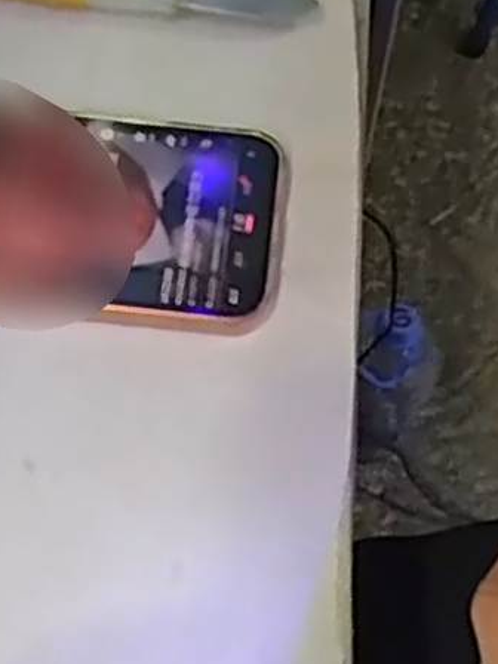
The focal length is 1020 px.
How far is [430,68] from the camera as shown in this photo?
1.30 meters

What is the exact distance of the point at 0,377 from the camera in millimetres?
344

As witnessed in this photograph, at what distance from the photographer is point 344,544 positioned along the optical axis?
1.058 feet

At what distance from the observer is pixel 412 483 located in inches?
41.95

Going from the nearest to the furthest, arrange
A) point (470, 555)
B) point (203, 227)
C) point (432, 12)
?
1. point (203, 227)
2. point (470, 555)
3. point (432, 12)

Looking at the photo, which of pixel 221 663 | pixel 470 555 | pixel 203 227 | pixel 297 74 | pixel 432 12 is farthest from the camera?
pixel 432 12

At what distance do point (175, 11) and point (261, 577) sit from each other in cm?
21.9

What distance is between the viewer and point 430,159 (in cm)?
126.6

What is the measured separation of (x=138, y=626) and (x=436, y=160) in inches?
40.42

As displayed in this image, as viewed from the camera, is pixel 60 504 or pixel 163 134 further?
pixel 163 134

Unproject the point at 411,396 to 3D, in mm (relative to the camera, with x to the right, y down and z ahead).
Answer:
(174, 70, 1095)

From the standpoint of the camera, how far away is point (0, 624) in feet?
1.02

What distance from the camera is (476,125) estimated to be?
1.26m

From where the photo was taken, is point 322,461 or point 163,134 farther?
point 163,134

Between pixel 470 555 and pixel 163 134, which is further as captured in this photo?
pixel 470 555

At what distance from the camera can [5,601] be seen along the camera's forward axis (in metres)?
0.31

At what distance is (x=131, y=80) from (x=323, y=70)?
7.5 cm

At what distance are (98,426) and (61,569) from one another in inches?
1.91

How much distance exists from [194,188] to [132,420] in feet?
0.28

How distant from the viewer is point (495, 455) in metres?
1.08

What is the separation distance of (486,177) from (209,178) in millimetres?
928

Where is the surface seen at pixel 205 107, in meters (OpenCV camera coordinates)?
(-0.017, -0.084, 0.386)

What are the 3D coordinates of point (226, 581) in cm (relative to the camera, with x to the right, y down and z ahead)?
(-0.7, 7.8, 31.7)
